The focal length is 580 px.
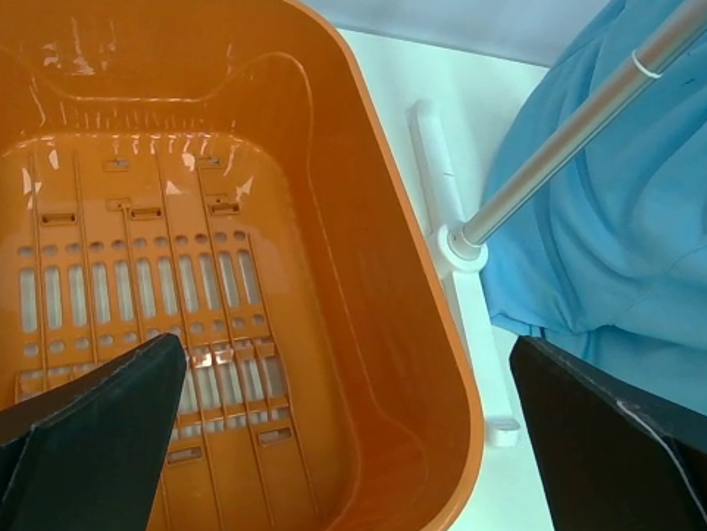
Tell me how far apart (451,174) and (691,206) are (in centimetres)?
23.6

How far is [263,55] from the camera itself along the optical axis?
0.445m

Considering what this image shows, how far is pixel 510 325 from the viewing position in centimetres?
54.0

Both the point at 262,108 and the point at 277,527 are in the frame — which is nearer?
the point at 277,527

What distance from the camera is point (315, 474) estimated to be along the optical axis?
410mm

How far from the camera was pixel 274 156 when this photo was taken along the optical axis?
51.4 cm

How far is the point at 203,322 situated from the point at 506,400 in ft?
0.848

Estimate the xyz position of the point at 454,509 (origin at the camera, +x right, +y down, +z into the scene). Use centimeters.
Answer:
(4.9, 11.7, 27.1)

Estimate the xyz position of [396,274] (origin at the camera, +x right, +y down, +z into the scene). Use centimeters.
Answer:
(2.7, 0.6, 36.4)

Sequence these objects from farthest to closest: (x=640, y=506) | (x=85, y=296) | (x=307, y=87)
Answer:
(x=307, y=87)
(x=85, y=296)
(x=640, y=506)

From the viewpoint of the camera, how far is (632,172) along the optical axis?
0.459 meters

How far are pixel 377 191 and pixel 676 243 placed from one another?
0.236 meters

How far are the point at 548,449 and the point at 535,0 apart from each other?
71.7 cm

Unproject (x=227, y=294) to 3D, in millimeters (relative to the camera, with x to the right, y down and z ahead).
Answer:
(-100, 23, 453)

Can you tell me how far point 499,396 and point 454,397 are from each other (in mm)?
187

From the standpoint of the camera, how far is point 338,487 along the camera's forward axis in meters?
0.411

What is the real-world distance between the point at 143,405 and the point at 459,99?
63.5cm

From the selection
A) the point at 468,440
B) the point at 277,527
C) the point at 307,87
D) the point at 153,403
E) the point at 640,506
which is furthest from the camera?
the point at 307,87

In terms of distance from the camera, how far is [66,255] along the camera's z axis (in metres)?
0.424

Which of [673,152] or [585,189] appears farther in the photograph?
[585,189]

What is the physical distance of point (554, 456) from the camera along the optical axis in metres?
0.121

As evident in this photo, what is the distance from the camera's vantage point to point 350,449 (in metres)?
0.425

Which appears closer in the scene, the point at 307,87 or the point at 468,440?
the point at 468,440
